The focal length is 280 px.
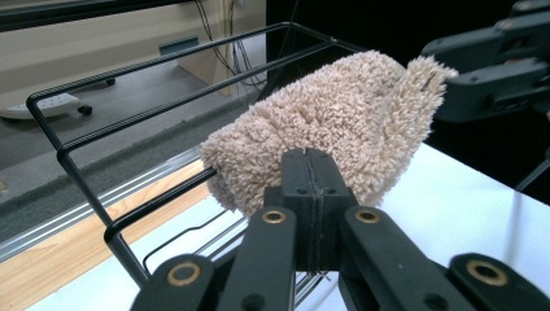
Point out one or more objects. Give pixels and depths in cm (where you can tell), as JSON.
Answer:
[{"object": "black wire rack", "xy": [83, 147]}, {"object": "beige fluffy towel", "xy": [337, 122], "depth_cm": 12.5}]

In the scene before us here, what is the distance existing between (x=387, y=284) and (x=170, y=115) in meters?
1.66

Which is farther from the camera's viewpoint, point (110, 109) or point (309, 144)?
point (110, 109)

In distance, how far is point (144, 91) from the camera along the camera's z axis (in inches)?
68.24

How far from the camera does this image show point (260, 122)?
0.12 metres

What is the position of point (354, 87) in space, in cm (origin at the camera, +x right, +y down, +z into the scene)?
(3.8, -3.3, 13.6)

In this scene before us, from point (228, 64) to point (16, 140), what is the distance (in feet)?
3.69

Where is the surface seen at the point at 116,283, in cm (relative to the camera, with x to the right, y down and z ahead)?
(-18.7, 15.0, 32.8)

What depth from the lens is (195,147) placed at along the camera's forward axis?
4.600 ft

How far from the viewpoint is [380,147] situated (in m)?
0.12

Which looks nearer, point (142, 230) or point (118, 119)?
point (142, 230)

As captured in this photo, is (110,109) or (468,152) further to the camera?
(110,109)

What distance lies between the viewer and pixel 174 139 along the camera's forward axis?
143.5 cm

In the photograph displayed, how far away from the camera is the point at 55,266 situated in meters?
0.35

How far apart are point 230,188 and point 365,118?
0.07 m

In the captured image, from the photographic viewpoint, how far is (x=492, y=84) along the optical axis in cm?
12.1

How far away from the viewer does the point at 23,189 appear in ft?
3.80

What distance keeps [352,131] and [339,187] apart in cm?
5.0
